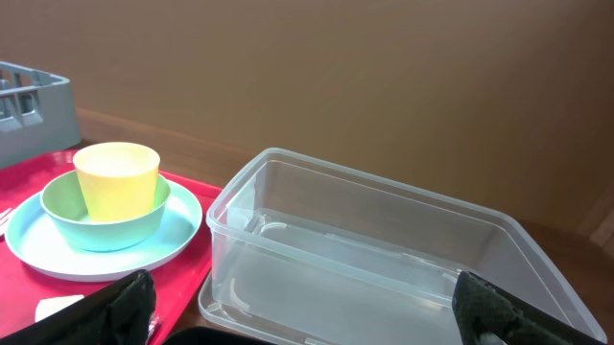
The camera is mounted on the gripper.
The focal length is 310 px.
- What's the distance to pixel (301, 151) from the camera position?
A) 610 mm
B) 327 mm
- A)
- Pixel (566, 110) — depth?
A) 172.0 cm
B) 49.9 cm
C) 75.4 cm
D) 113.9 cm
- B)
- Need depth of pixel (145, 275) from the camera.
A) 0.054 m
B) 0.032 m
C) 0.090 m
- C)
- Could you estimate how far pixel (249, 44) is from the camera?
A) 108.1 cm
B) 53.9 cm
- B)
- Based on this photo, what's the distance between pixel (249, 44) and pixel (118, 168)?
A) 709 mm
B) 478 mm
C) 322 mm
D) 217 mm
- C)
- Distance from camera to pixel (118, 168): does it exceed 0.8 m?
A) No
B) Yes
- A)
